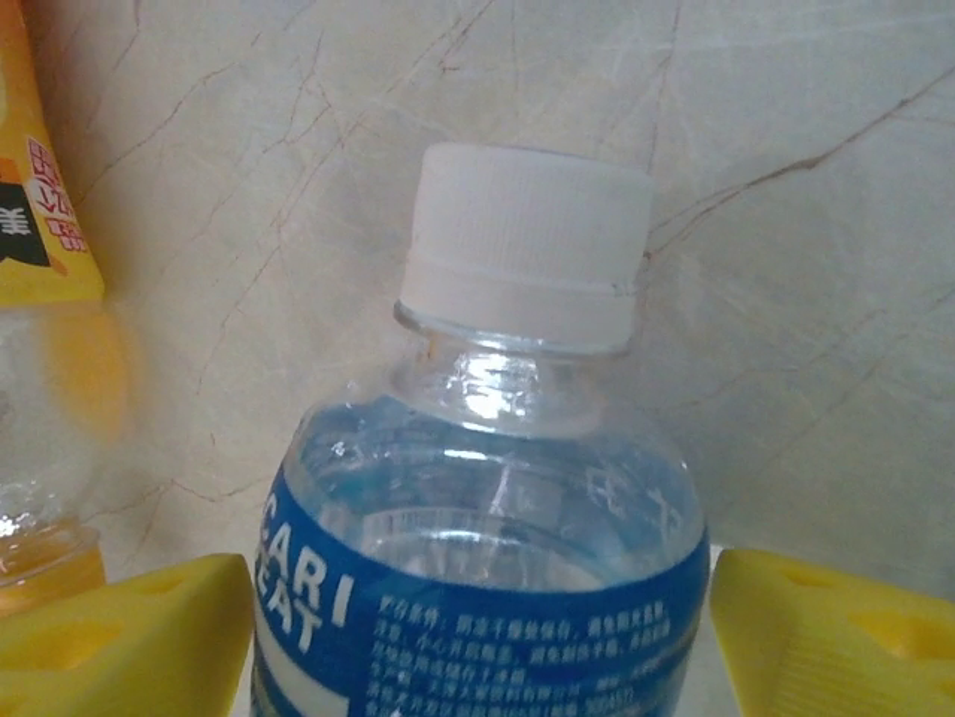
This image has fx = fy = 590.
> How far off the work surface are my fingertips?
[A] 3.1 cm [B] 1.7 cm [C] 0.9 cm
[A]
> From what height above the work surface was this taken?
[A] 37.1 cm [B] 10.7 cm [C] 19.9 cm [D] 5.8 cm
[B]
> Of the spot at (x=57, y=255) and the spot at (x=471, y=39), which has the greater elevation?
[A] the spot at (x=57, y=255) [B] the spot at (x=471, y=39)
[A]
